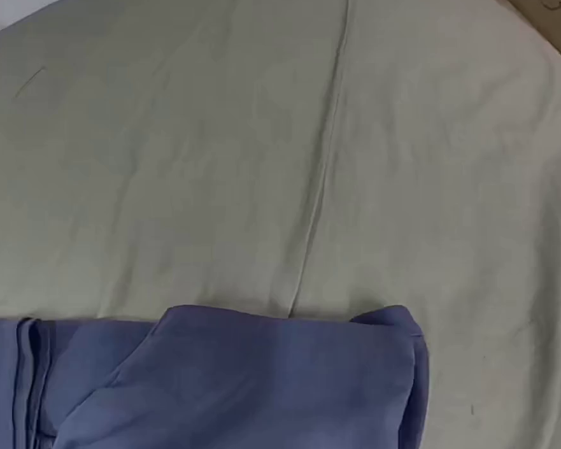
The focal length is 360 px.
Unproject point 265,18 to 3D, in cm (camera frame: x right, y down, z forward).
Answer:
(-0.9, -29.8, 47.8)

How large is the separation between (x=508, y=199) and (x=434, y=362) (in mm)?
165

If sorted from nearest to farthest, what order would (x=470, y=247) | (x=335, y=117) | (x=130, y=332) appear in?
(x=130, y=332), (x=470, y=247), (x=335, y=117)

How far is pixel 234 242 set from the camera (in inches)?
10.48

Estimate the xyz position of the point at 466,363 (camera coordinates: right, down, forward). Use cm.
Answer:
(12.6, 8.2, 20.8)

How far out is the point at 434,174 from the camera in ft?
0.971

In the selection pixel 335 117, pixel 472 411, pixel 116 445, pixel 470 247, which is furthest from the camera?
pixel 335 117

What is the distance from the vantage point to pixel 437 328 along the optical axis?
0.729 feet

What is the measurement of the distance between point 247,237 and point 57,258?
6.57 inches

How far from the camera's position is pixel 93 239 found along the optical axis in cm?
27.8

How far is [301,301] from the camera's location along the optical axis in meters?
0.237

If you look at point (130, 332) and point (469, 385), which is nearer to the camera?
point (469, 385)

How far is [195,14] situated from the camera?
516 mm

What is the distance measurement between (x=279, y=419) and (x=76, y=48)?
639 millimetres

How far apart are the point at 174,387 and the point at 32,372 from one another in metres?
0.117

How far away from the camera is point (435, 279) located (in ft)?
0.796

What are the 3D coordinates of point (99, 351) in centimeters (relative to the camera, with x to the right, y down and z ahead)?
(-12.5, 8.6, 21.7)

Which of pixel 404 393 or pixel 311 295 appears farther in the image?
pixel 311 295

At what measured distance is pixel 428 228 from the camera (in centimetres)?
26.6

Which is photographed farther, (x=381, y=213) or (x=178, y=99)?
(x=178, y=99)

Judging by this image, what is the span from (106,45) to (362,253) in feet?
1.682

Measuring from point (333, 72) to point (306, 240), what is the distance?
0.218 meters

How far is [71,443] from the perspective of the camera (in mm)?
169
